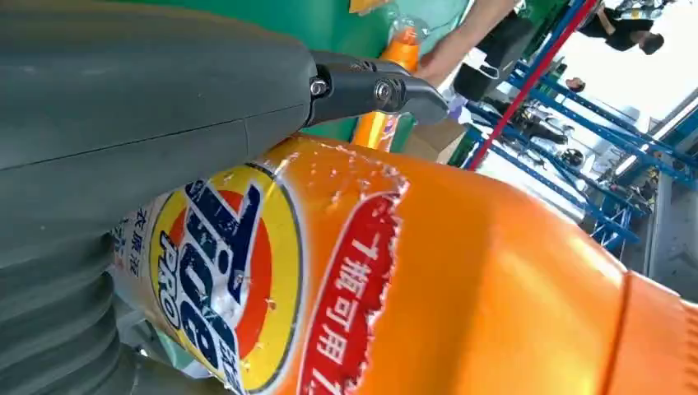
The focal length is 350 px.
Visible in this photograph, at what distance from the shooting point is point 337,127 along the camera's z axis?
24.78 inches

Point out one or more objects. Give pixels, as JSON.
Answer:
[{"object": "bottle", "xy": [429, 272]}]

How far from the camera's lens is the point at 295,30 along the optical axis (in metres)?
0.399
